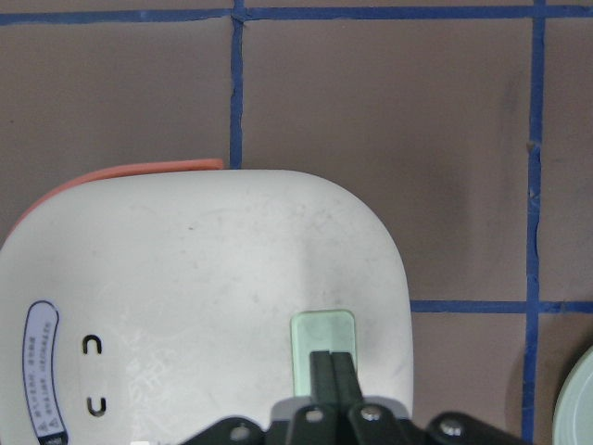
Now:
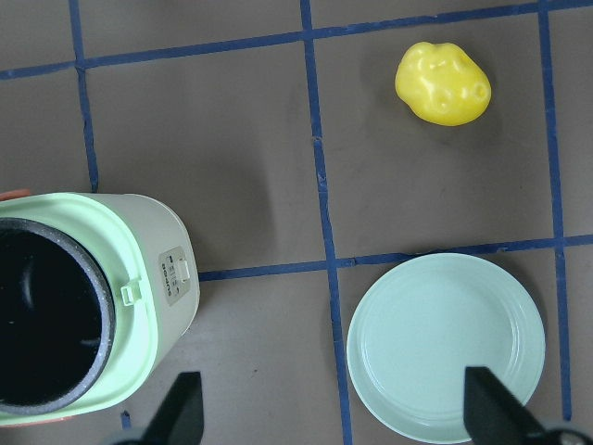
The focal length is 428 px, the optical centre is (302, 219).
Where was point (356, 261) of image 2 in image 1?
[565, 307]
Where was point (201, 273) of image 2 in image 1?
hidden
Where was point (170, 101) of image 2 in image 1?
[350, 75]
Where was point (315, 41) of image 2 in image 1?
[547, 20]
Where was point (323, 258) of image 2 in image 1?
[523, 298]
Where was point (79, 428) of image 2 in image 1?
out of view
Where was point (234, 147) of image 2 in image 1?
[426, 143]
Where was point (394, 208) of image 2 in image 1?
out of view
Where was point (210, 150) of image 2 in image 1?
[394, 143]
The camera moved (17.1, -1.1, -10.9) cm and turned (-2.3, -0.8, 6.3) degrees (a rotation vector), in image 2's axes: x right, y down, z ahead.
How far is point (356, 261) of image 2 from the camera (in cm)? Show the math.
In image 1: (565, 307)
Lens distortion: small
With the camera's turn undone = (565, 307) rotated by (2.3, 0.8, -6.3) degrees = (579, 260)
Shift in x = 579 - 356 = 223 px
Pixels from centre = 579 - 302 = 277 px
Depth = (focal length * move right - pixels from centre * move ahead) / shift = (428 * 17.1 - 277 * (-10.9)) / 223 = (7318.8 - (-3019.3)) / 223 = 10338.1 / 223 = 46.4 cm
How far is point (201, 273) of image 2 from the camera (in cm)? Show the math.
In image 1: hidden, so can't triangulate
Depth ≈ 47.1 cm
